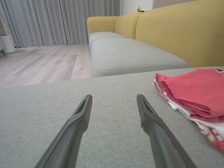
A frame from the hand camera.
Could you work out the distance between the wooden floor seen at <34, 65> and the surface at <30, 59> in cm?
41.6 centimetres.
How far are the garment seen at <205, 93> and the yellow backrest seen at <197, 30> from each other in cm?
63.8 centimetres.
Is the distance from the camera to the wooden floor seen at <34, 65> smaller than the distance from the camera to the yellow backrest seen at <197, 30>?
No.
